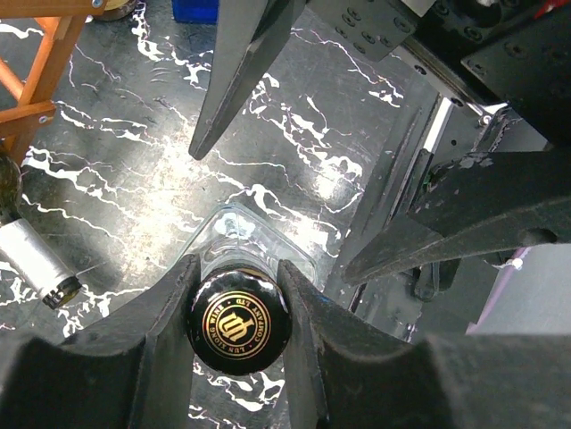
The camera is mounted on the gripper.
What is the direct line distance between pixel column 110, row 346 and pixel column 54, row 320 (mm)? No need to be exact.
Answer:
346 millimeters
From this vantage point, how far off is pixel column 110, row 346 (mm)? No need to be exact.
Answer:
60 millimeters
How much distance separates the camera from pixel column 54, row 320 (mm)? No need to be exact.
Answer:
340 millimeters
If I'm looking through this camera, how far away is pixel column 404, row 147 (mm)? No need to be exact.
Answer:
432 millimeters
